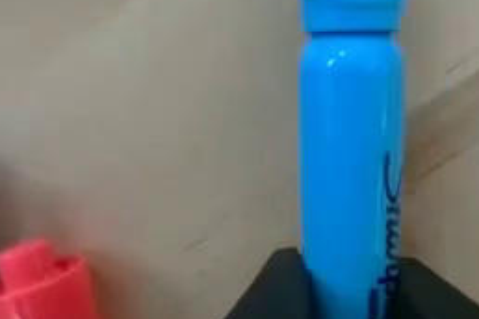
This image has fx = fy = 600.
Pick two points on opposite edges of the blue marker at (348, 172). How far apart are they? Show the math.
Actual size ~ 1.5 cm
Endpoints: (301, 172), (401, 172)
Size in pixels = 401 - 301 = 100 px
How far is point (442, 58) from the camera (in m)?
0.109
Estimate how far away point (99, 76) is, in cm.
10.6
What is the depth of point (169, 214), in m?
0.111
